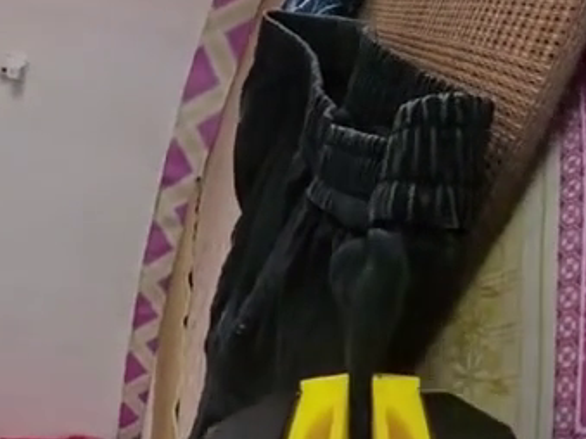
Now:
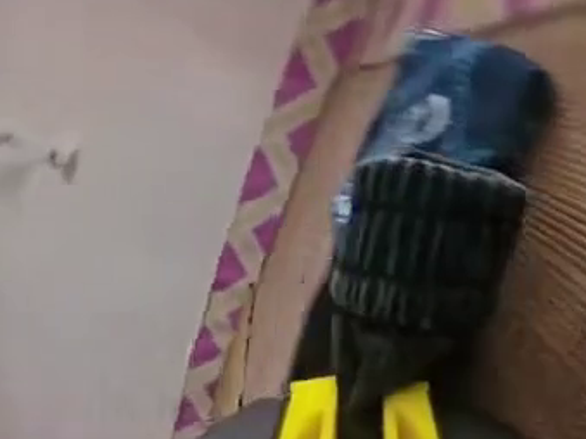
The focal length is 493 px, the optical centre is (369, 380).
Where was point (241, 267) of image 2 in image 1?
[186, 163]
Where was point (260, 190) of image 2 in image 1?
[202, 88]
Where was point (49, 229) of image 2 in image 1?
[1, 144]
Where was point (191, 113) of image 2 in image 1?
[133, 20]
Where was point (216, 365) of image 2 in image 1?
[168, 261]
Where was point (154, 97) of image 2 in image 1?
[97, 8]
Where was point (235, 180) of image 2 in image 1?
[179, 79]
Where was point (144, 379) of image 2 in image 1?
[102, 282]
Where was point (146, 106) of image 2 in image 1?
[89, 17]
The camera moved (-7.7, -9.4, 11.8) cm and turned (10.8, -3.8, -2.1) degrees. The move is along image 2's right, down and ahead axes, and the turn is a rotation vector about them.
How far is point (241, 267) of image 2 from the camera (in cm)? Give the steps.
Same point in image 1: (186, 163)
Lens distortion: too large to triangulate
Estimated depth ≈ 203.1 cm
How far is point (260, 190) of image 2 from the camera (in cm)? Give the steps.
Same point in image 1: (202, 88)
Lens distortion: too large to triangulate
Estimated depth ≈ 187.0 cm
